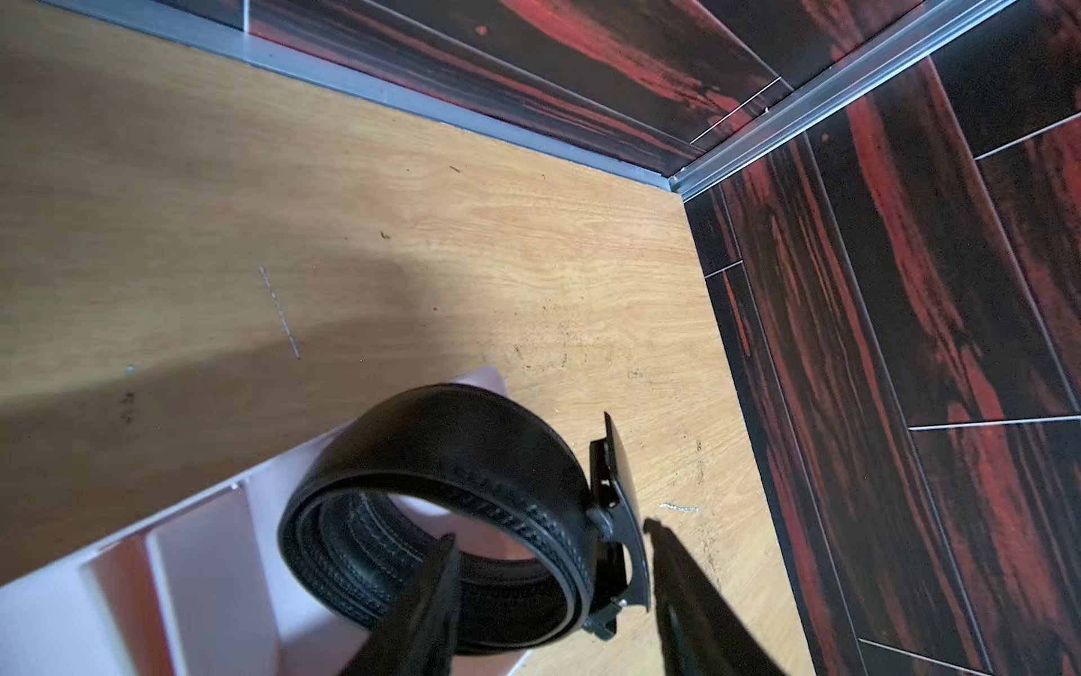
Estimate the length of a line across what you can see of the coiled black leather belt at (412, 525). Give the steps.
Actual size: about 12.7 cm
Opposite edges: (279, 544), (633, 496)
Size in the image = sqrt((633 - 279)^2 + (544 - 496)^2) = 357 px
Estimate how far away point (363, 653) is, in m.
0.06
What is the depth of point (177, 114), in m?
0.20
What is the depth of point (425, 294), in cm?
26.3
